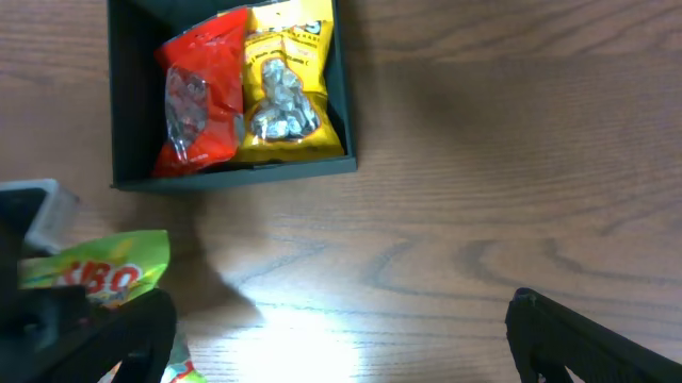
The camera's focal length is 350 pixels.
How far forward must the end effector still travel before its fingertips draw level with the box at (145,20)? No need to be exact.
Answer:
~30 centimeters.
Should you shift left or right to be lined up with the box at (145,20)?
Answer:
Left.
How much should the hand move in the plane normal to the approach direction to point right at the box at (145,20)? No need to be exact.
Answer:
Left: 19 centimeters, up: 8 centimeters.
